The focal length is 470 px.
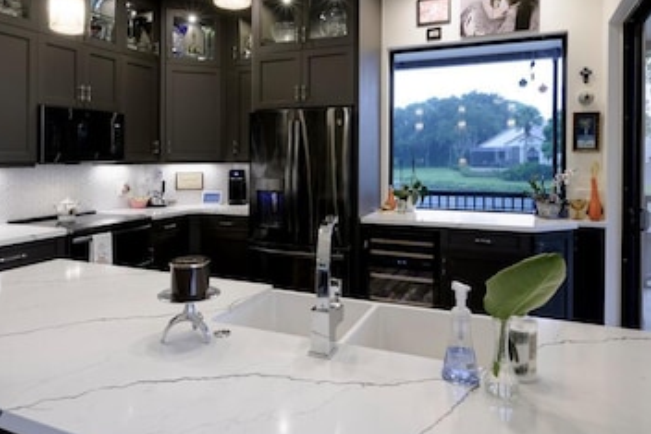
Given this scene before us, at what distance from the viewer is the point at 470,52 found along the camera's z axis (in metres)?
4.10

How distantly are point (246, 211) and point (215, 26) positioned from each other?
6.12ft

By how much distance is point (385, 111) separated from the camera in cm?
423

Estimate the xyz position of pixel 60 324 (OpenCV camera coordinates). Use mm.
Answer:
(-763, 299, 1353)

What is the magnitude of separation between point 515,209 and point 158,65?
3496 mm

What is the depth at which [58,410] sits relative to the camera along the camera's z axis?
35.6 inches

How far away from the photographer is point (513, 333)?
106 cm

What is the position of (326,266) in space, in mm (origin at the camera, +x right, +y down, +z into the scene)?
(-2, 120, 1228)

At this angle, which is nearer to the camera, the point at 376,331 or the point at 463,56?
the point at 376,331

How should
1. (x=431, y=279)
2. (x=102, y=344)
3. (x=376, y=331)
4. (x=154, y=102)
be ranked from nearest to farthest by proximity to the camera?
(x=102, y=344) → (x=376, y=331) → (x=431, y=279) → (x=154, y=102)

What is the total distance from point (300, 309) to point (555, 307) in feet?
7.84

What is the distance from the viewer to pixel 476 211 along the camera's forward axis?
4226 mm

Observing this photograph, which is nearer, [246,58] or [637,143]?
[637,143]

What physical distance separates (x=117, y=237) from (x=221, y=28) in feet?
7.41

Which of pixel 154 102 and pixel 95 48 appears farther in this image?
pixel 154 102

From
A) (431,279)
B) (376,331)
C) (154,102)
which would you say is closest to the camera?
(376,331)

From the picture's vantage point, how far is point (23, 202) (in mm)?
3542

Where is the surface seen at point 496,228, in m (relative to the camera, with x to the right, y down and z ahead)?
(1.18, 0.06, 3.38)

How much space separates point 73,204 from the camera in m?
3.81

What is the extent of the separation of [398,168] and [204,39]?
2.29 m

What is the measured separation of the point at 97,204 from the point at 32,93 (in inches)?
50.4

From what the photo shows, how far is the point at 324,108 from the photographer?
368 cm

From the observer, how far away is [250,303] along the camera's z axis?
5.40 ft
